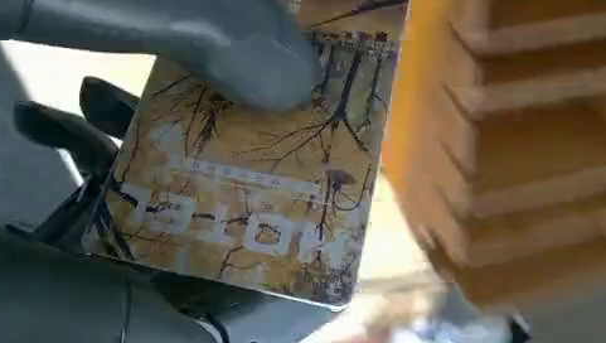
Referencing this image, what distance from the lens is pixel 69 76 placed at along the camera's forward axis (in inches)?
10.99

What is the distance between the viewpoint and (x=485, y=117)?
285 mm

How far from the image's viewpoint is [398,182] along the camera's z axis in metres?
0.305

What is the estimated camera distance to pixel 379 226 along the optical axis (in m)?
0.478

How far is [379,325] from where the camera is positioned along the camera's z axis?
66.1 cm

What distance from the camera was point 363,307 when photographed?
1.981 ft

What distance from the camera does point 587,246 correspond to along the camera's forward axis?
30.1 centimetres

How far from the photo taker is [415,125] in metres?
0.270
